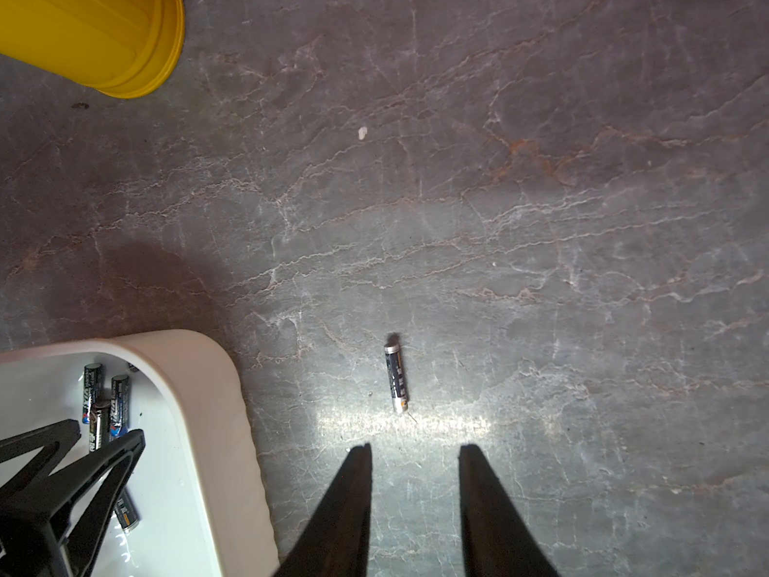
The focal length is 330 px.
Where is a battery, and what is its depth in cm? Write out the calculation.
Position in the image: (394, 367)
Opposite edges: (392, 343), (402, 413)
Apparent span = √((402 - 392)² + (413 - 343)²) = 71 px
True span ≈ 4.4 cm
Depth = focal length × true span / apparent span = 330 × 4.4 / 71 = 20.5 cm
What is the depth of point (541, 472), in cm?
21.7
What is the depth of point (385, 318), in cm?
21.7
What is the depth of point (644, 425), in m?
0.20
